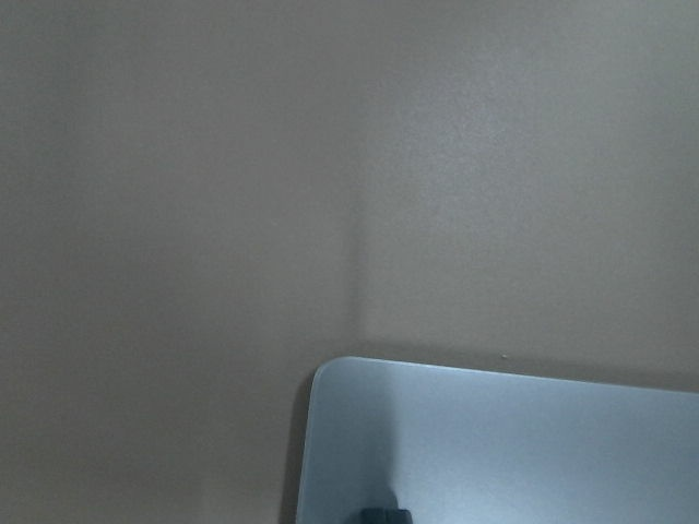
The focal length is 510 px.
In this picture, how far from the camera is the point at [68, 468] in cm? 15.1
how far away is the point at [578, 298] from the camera in this shot
Answer in cm. 19.5
Is the point at [157, 431] at less than 40 cm from the camera? Yep.
The point at [668, 50] vs the point at [125, 358], which is nearer the lens? point at [125, 358]
how far behind the point at [81, 381], depth-wise, is the point at [354, 72] in cm? 3.6
distance the point at [81, 381] and the point at [125, 358]
Answer in cm. 1.4
